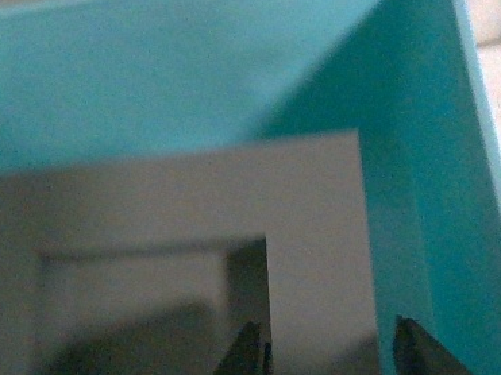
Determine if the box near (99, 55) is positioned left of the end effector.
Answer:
Yep.
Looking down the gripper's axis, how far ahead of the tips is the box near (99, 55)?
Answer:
The along-axis distance from the fingertips to the box near (99, 55) works out to 13.2 cm.
